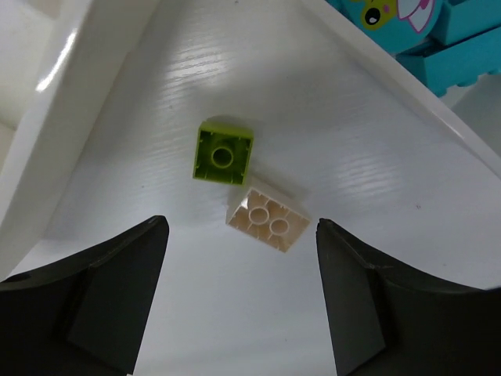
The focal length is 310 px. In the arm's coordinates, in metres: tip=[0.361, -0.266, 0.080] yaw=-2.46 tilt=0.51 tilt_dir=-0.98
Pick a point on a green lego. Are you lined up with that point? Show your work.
Green lego: at (225, 145)
Where the gripper would land: (237, 189)
Error right in the image: about -0.007 m
Error up in the image: about 0.030 m
Image right, in the arm's axes = (cos(yaw), sin(yaw)) = (cos(-2.46), sin(-2.46)) = (-0.777, -0.630)
Image up, in the arm's axes = (-sin(yaw), cos(yaw)) = (0.630, -0.777)
Move = error right * image right + error up * image up = -0.007 * (-0.777, -0.630) + 0.030 * (0.630, -0.777) = (0.024, -0.019) m
Target = tip + move = (0.361, -0.266) + (0.024, -0.019) = (0.385, -0.285) m
Length of the move = sqrt(0.024^2 + (-0.019)^2) = 0.031 m
Lined up (within 0.02 m)? 0.031 >= 0.02, so no
